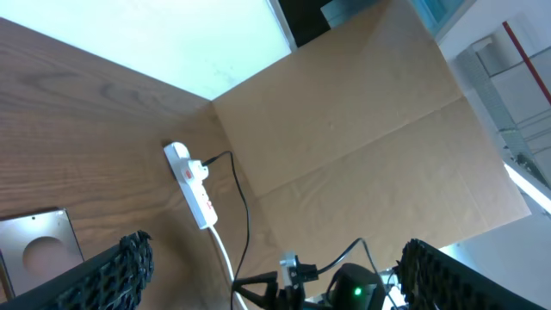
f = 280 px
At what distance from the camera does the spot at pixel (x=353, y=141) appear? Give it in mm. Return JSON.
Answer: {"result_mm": 949}
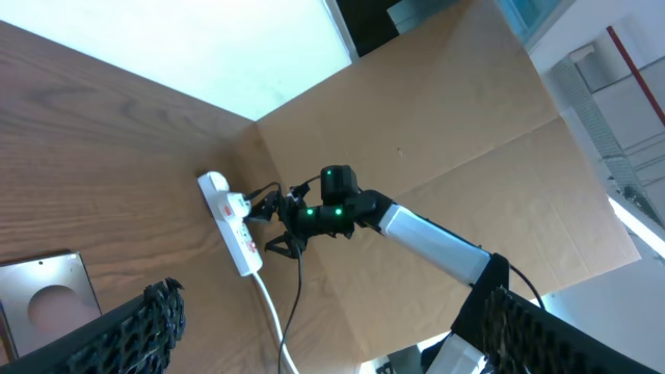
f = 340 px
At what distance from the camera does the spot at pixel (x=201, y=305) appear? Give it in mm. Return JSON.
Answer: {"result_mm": 498}
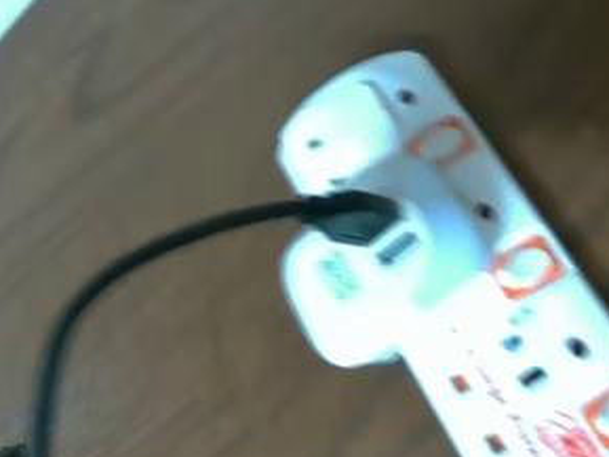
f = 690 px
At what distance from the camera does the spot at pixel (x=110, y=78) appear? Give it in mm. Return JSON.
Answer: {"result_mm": 377}
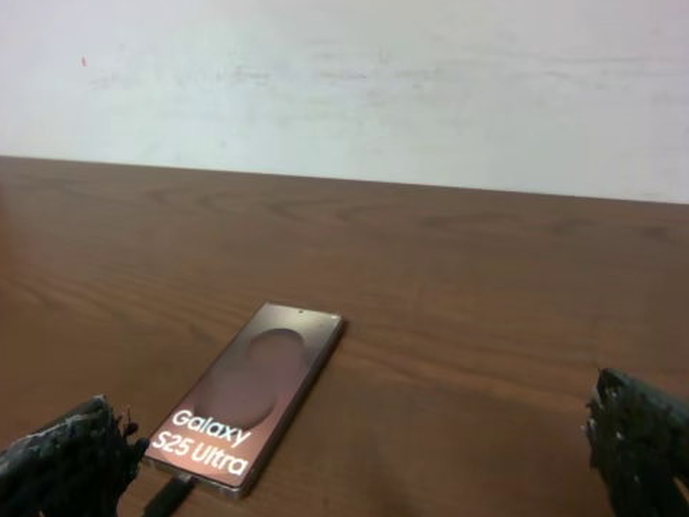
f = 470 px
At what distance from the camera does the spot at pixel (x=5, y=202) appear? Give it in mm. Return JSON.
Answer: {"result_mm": 675}
